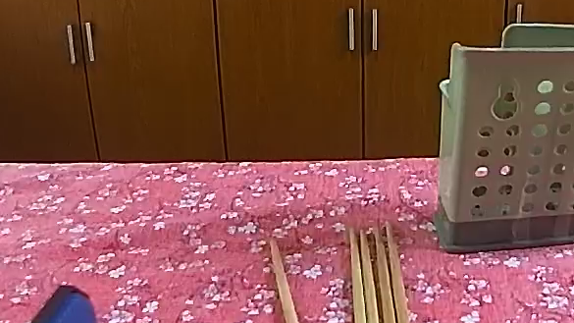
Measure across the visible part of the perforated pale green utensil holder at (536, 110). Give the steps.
Physical span ≈ 15.6 cm
Edges: (537, 245), (545, 25)
Span in the image = √((545 - 537)² + (245 - 25)²) = 220 px
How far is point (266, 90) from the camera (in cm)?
160.8
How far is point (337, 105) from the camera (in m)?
1.631
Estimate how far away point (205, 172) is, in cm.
52.7
